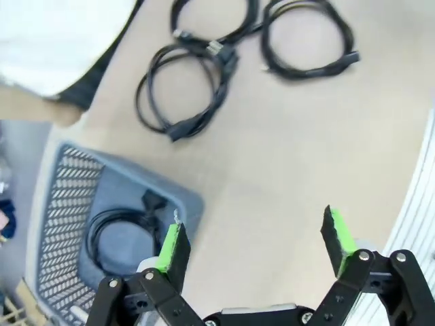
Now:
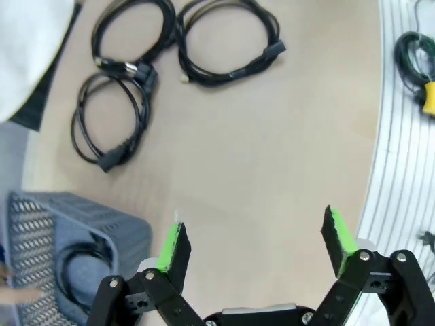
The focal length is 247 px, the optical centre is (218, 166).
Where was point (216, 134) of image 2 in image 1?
[288, 125]
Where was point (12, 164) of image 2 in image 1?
[43, 125]
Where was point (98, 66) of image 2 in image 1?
[176, 38]
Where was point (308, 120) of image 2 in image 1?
[371, 129]
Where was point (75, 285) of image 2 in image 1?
[105, 251]
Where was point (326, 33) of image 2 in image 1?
[395, 54]
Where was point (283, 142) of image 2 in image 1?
[347, 144]
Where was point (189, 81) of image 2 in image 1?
[270, 71]
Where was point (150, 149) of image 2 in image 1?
[220, 127]
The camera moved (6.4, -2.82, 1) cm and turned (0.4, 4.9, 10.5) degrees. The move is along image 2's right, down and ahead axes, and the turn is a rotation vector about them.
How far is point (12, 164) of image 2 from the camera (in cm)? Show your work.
Match in image 1: (43, 125)
Lens distortion: too large to triangulate
Estimated depth ≈ 149.4 cm
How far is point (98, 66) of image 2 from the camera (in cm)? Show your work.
Match in image 1: (176, 38)
Lens distortion: too large to triangulate
Estimated depth ≈ 36.9 cm
